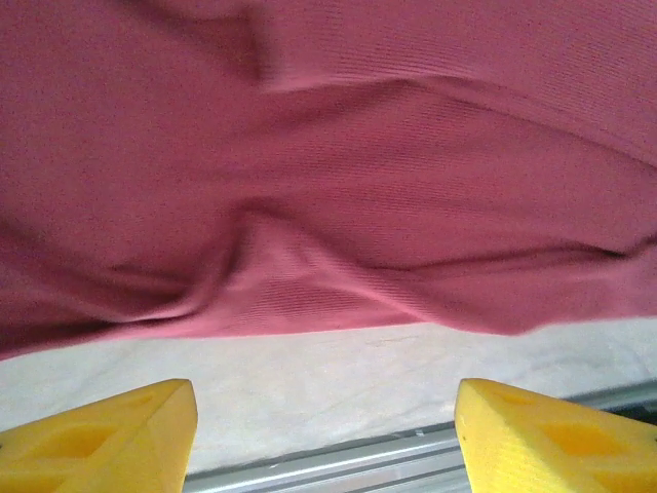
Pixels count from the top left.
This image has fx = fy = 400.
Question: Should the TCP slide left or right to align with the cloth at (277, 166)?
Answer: left

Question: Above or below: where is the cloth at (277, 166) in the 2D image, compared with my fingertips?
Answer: above

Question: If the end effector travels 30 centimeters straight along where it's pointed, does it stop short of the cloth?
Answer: nope

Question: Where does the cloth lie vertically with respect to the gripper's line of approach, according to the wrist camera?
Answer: up 2.6 centimeters

